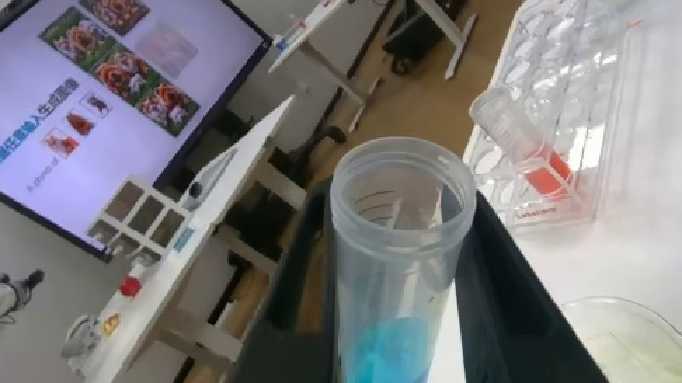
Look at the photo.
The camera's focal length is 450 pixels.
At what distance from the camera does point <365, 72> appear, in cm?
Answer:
398.0 cm
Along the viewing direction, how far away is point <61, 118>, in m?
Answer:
2.541 m
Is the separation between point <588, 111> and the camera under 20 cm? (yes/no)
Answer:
no
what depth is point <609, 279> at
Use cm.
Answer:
30.2 cm
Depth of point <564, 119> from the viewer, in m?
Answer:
0.429 m
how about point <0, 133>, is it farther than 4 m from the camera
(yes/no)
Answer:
no
